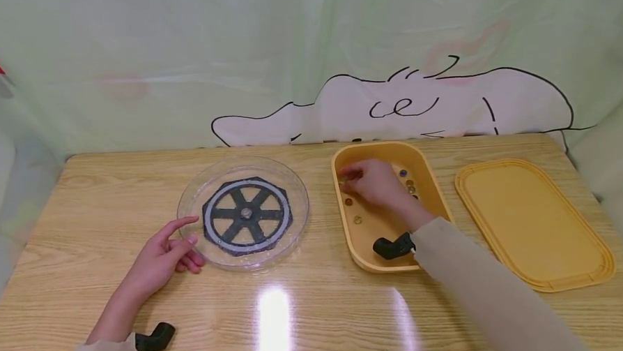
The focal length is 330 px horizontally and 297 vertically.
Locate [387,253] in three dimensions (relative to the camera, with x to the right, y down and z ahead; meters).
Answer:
(0.108, 0.123, 0.503)

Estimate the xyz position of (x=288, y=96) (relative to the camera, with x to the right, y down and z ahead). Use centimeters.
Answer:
(-3.9, -14.6, 54.2)

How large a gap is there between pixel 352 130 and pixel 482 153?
0.259 metres

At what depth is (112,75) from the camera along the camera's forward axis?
0.468m

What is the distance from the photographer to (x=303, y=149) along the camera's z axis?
2.269 ft

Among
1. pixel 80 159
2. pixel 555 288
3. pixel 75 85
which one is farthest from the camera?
pixel 80 159

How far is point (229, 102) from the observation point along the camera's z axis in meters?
0.561

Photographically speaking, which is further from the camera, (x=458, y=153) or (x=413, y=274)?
(x=458, y=153)

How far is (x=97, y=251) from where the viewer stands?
1.842 ft

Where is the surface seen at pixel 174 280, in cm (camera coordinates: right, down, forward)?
(-22.2, 18.6, 53.4)

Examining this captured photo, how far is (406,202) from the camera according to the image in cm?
50.3

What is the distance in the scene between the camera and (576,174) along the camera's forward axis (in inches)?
26.03

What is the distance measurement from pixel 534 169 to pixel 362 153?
0.328m

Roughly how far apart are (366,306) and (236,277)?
206 mm

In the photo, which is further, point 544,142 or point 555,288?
point 544,142

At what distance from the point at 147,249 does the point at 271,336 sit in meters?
0.232

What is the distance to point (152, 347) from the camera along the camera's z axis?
454mm

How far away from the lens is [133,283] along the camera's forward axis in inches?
18.21

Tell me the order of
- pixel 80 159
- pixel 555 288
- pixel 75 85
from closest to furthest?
pixel 75 85
pixel 555 288
pixel 80 159

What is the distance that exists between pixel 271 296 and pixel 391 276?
0.189 m

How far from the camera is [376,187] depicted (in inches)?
20.59

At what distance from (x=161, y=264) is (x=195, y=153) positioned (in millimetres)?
284
